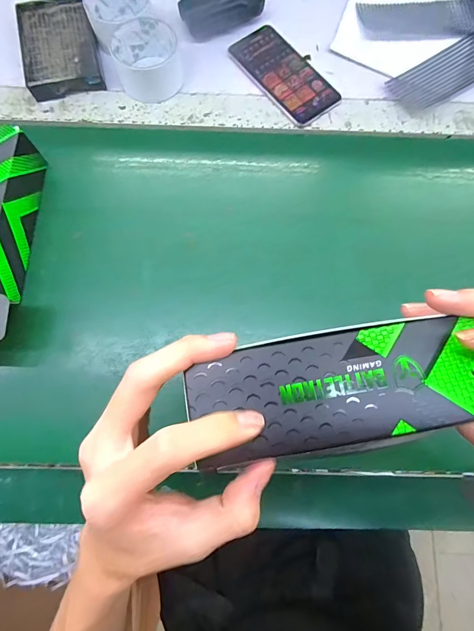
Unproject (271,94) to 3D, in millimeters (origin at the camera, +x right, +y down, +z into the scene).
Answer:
(44, -286, 406)

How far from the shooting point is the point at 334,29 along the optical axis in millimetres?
434

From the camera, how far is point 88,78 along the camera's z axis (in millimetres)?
391

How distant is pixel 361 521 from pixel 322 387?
0.801ft

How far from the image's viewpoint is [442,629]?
908 mm

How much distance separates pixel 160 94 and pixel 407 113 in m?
0.322

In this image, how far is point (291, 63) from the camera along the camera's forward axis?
41.6 centimetres

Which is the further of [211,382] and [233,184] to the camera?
[233,184]

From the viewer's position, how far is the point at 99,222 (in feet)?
1.223

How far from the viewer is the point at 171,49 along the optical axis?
40.4 centimetres

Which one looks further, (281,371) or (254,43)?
(254,43)

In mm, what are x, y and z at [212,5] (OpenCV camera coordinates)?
(-33, -412, 418)

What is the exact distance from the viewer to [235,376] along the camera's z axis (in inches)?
6.30

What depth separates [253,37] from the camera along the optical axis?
420 mm

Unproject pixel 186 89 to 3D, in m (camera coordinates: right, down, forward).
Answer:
(-0.066, -0.295, 0.411)

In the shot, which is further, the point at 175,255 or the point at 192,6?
the point at 192,6

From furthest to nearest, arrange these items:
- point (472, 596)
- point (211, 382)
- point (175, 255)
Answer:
point (472, 596)
point (175, 255)
point (211, 382)

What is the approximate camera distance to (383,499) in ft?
1.047

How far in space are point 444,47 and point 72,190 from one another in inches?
20.51

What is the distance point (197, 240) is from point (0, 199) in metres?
0.202

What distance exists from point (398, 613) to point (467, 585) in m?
0.856

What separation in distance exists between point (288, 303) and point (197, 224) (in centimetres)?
14.6

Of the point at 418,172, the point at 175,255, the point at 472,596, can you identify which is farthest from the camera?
the point at 472,596
